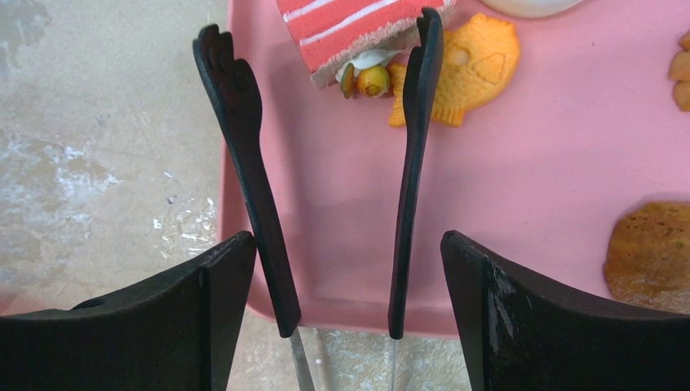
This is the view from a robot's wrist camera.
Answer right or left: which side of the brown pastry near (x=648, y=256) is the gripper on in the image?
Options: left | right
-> left
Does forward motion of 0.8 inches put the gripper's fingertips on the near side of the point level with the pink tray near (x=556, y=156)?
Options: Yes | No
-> Yes
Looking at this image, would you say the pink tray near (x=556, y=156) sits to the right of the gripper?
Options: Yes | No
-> Yes
